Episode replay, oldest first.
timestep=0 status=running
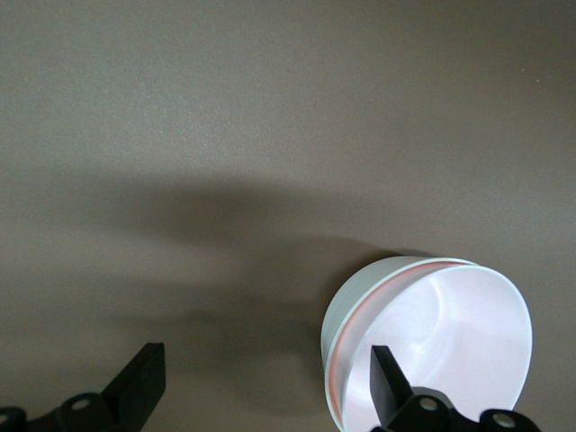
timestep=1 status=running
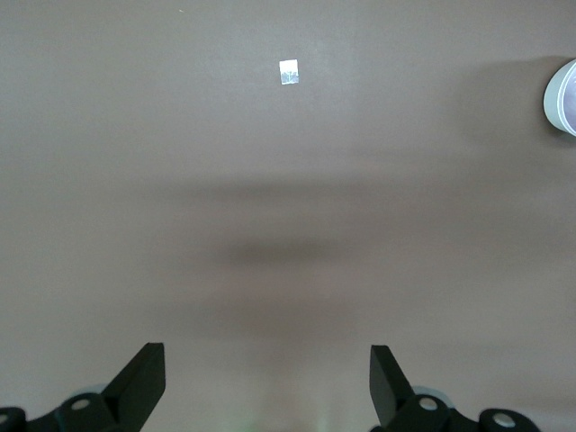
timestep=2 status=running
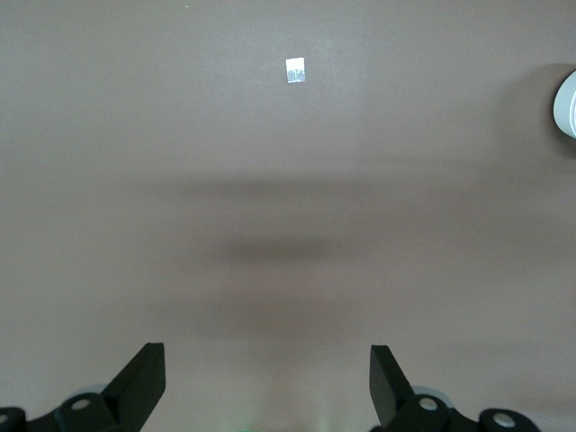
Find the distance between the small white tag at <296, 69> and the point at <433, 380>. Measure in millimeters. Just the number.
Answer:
574
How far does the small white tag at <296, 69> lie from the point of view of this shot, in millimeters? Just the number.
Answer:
472
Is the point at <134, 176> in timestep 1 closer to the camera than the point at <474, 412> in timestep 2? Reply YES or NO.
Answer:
YES
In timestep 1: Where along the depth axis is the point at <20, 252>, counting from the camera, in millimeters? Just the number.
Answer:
552
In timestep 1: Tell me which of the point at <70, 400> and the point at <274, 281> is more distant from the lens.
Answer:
point at <274, 281>
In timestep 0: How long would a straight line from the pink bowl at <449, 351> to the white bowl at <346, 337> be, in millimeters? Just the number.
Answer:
97
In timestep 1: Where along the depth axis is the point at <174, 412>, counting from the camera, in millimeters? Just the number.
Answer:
646
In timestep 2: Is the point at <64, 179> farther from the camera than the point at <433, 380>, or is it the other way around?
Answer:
point at <433, 380>
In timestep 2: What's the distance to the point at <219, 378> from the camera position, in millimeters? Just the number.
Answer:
621
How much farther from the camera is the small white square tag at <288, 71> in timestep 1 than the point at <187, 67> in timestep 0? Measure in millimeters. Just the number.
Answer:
301
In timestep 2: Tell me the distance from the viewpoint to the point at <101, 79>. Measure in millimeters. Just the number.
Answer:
473
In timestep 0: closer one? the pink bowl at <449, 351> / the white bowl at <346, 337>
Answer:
white bowl
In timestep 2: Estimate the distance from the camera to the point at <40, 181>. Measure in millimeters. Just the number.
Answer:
515
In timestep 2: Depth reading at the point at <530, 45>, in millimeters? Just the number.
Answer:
468
